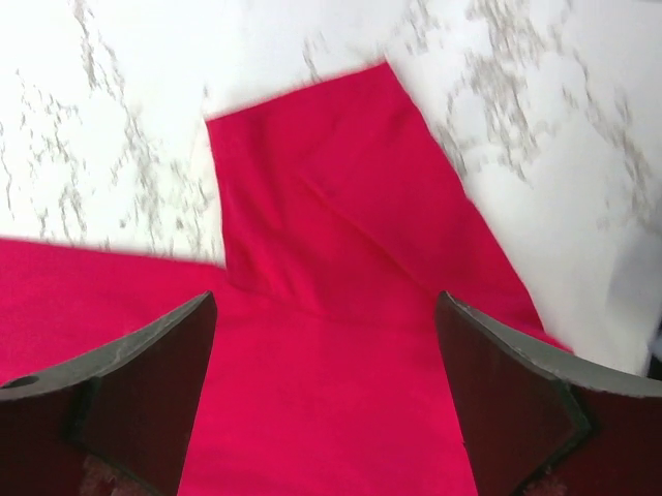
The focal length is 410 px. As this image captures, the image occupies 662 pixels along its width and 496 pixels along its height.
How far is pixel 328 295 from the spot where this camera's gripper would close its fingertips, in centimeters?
8.1

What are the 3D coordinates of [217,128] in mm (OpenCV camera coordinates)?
(-67, -72, 241)

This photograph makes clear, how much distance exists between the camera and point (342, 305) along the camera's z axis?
0.750 ft

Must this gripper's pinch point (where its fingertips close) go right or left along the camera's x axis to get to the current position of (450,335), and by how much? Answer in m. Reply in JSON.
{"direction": "right", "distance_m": 0.042}

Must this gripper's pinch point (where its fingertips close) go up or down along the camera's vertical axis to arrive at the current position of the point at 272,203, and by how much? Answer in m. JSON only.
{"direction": "up", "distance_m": 0.047}

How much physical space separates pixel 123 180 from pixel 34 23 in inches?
4.81

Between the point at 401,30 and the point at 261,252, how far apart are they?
5.99 inches

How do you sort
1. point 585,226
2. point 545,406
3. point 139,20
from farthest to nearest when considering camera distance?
point 139,20, point 585,226, point 545,406

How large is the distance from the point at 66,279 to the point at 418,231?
0.215 meters

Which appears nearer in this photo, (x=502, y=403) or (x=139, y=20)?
(x=502, y=403)

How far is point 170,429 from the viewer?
10.8 cm

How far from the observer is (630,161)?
0.705 feet

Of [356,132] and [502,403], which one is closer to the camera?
[502,403]

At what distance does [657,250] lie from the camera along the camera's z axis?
21.2 centimetres

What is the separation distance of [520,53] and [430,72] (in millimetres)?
50

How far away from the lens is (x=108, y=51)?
0.253 meters

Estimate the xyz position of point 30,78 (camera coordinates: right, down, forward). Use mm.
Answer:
(-193, -111, 259)

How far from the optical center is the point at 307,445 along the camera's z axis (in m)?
0.229

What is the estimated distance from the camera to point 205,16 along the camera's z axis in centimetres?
24.6

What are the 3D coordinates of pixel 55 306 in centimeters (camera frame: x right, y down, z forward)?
(-16.9, 3.6, 24.8)

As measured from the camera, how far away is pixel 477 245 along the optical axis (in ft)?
0.722

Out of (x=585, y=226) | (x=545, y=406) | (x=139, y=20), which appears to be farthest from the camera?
(x=139, y=20)

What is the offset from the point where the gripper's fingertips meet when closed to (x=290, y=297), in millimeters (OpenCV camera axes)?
(-20, 7, 84)

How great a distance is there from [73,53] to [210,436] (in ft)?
0.834

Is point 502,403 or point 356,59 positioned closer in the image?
point 502,403

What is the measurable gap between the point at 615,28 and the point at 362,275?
193mm

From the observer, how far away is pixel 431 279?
0.221 meters
